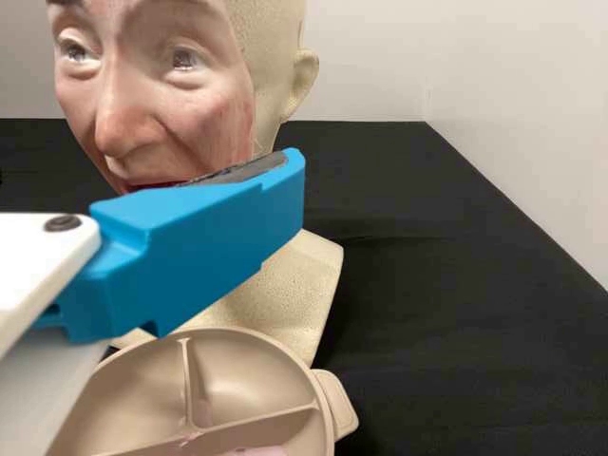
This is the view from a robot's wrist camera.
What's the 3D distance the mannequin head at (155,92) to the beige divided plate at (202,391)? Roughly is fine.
about 23 cm
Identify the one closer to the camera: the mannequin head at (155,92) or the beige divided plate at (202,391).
the mannequin head
